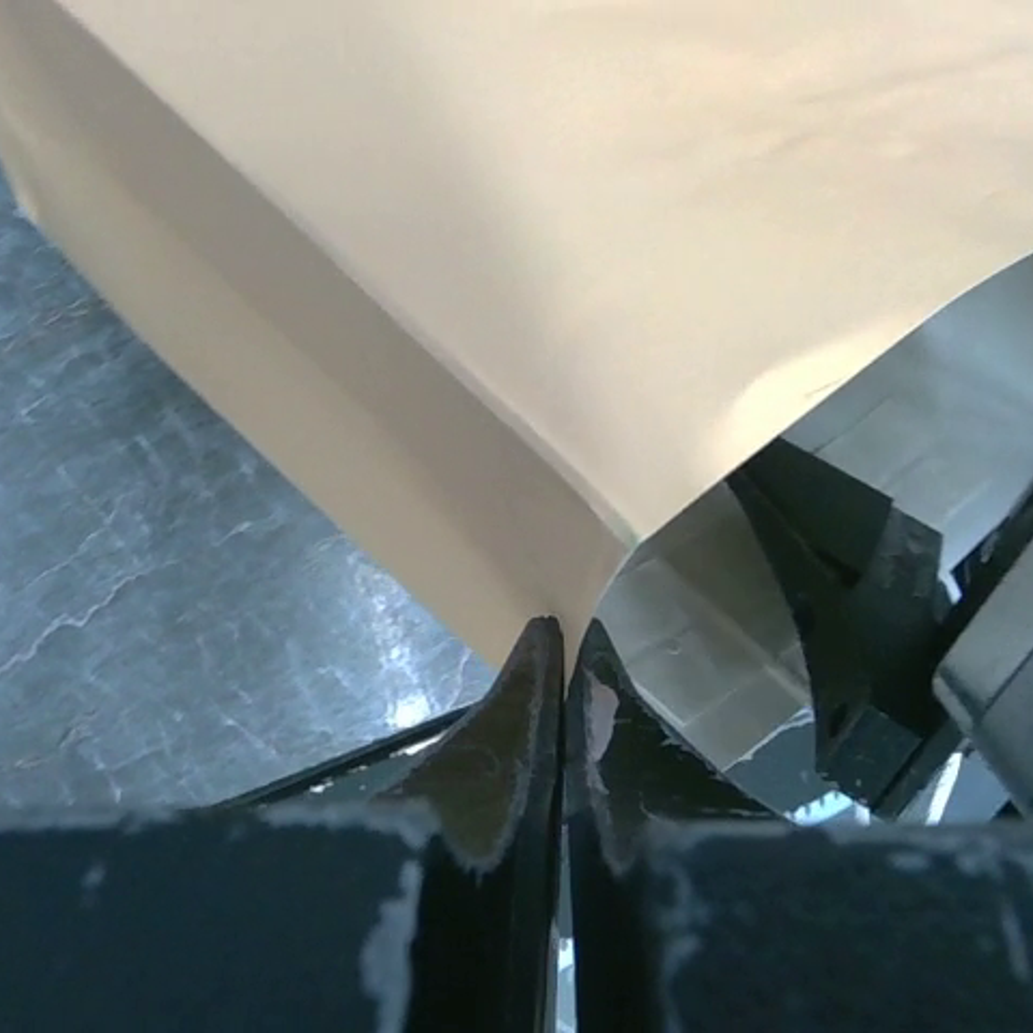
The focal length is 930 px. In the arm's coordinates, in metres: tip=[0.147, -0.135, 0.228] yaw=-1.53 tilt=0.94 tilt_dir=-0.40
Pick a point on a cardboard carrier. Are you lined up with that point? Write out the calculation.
Cardboard carrier: pixel (532, 246)
Spot straight below the gripper: (262, 540)
Error right in the image: about -0.012 m (measured in the arm's xy plane; from this camera angle, the point appears right of the landing spot)
Error up in the image: about 0.059 m
Image right, in the arm's axes = (cos(yaw), sin(yaw)) = (cos(-1.53), sin(-1.53)) = (0.041, -0.999)
Image up, in the arm's axes = (-sin(yaw), cos(yaw)) = (0.999, 0.041)
Move = error right * image right + error up * image up = -0.012 * (0.041, -0.999) + 0.059 * (0.999, 0.041) = (0.058, 0.014) m
Target = tip + move = (0.147, -0.135) + (0.058, 0.014) = (0.205, -0.121) m
Distance to move = sqrt(0.058^2 + 0.014^2) = 0.060 m
Lined up (within 0.02 m)? 0.060 >= 0.02, so no
